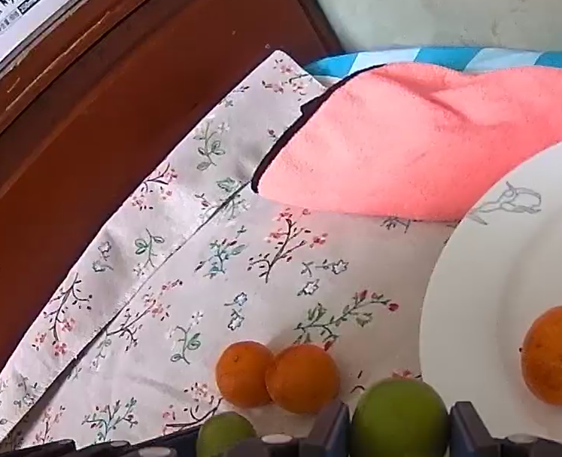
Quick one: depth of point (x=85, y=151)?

41.0 cm

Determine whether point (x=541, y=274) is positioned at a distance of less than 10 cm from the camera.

No

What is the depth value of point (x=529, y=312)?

20.6 cm

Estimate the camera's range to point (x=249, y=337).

29.6 cm

